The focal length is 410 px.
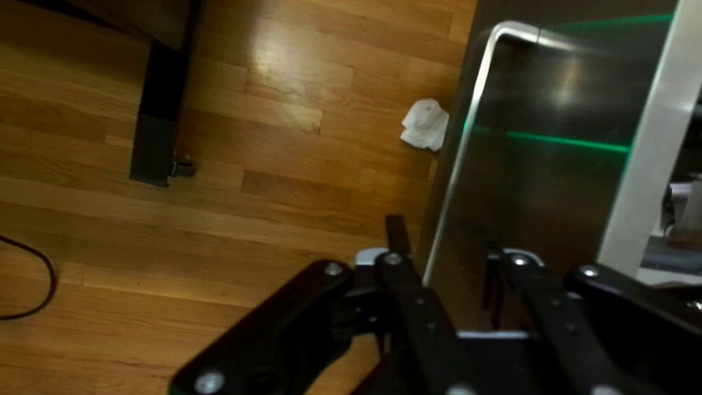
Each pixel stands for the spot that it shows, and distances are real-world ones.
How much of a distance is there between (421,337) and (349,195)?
937mm

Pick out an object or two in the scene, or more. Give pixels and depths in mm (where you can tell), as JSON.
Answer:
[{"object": "crumpled white tissue", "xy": [426, 124], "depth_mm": 1000}, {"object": "bent metal handle", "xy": [465, 133]}]

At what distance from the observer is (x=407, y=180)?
1038 millimetres

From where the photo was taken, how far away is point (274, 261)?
3.361ft

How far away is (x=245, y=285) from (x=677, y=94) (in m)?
0.995

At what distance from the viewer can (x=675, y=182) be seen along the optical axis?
0.297 m

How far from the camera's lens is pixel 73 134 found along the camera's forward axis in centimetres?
90.9

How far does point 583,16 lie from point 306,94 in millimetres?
816

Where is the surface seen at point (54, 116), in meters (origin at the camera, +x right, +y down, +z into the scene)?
(-0.640, -0.175, 0.897)

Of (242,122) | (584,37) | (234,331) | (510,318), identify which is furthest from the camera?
(242,122)

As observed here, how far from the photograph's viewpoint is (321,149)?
99.0 cm

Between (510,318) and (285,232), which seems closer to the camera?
(510,318)

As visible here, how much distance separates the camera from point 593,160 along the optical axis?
16.3 centimetres

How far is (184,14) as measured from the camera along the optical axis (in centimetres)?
76.6

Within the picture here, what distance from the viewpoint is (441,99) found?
1013 mm

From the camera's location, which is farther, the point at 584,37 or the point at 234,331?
the point at 584,37

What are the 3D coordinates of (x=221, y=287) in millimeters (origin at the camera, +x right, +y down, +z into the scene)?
(-321, 223, 1018)

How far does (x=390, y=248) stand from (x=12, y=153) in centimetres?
107.2
